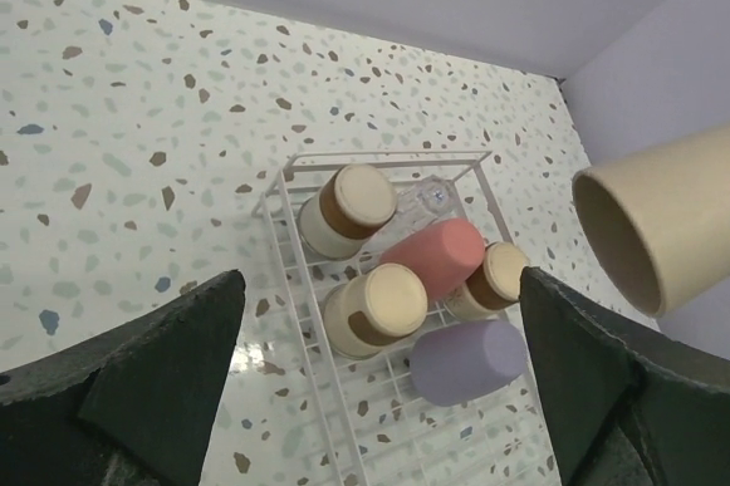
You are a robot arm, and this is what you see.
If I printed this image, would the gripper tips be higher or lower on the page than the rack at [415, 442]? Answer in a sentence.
In the image, the gripper tips appear higher than the rack at [415, 442].
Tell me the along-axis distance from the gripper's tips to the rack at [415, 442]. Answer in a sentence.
The gripper's remaining advance to be level with the rack at [415, 442] is 3 in.
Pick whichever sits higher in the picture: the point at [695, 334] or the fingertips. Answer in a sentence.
The fingertips are higher in the picture.
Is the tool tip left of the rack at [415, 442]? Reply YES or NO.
YES
